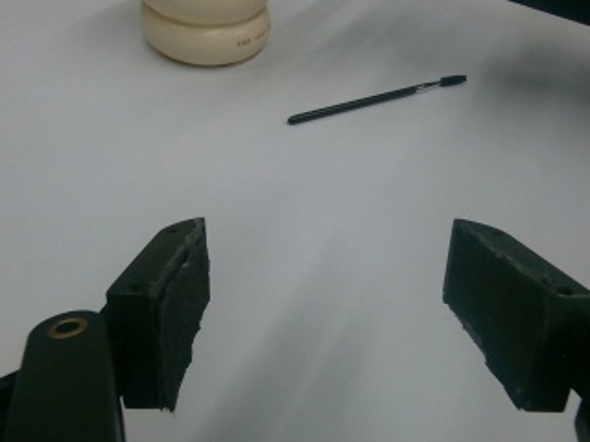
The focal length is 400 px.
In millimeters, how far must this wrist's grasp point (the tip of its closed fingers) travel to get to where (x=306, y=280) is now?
97

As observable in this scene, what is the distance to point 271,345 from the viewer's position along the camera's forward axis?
0.606 ft

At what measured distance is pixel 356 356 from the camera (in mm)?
186

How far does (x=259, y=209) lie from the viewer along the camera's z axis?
0.232 m

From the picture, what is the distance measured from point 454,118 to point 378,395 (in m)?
0.220

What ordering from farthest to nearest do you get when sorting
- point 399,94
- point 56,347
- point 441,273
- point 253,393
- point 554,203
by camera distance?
point 399,94, point 554,203, point 441,273, point 253,393, point 56,347

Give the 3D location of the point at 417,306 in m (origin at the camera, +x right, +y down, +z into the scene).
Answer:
(0.063, 0.044, 0.206)

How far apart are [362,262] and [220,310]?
3.13 inches

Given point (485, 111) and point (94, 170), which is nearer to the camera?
point (94, 170)

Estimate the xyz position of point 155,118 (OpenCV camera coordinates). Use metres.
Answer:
(-0.093, -0.069, 0.268)

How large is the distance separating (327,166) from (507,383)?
195 mm

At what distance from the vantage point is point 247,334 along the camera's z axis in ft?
0.612

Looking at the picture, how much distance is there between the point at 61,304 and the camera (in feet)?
0.605

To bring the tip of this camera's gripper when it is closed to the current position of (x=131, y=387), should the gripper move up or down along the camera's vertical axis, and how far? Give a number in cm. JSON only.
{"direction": "down", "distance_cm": 2.2}

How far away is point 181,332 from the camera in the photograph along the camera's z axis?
80 millimetres

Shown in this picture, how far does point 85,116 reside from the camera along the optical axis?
0.262 m

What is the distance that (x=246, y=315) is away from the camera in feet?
0.629

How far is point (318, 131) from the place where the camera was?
0.279 meters

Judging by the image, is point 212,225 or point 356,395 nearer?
point 356,395

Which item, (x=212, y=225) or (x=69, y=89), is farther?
(x=69, y=89)

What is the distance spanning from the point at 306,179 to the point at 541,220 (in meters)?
0.152

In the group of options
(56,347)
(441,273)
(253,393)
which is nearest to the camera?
(56,347)

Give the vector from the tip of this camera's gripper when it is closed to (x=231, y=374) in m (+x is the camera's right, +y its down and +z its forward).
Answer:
(-0.037, 0.060, 0.061)

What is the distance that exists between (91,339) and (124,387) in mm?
13

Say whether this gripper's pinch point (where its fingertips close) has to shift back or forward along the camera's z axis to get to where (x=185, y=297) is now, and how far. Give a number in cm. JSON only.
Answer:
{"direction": "back", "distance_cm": 3.2}

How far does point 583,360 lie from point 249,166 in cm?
20.7

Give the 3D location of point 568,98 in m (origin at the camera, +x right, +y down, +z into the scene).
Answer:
(0.236, -0.106, 0.343)
